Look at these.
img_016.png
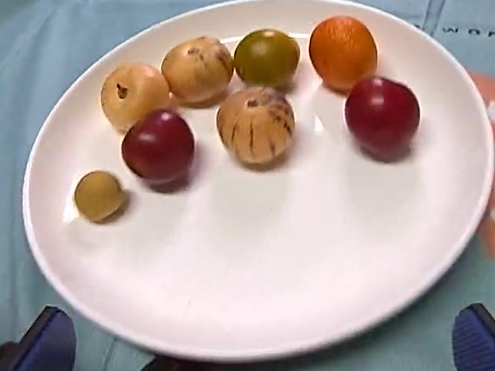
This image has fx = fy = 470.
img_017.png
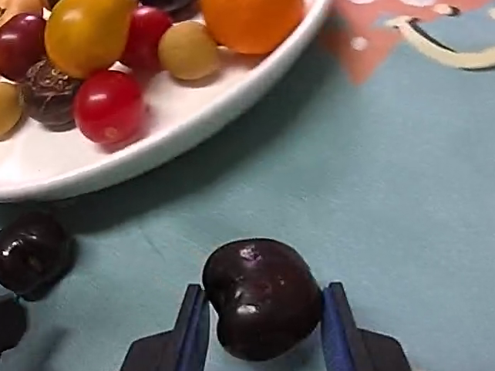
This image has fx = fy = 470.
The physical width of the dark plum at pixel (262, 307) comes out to 2.6 centimeters.
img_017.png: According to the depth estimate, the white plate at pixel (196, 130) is 16.0 centimeters from the camera.
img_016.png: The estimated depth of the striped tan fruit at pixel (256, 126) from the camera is 23.9 centimeters.
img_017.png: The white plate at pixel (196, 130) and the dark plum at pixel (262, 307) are 7.3 centimeters apart.
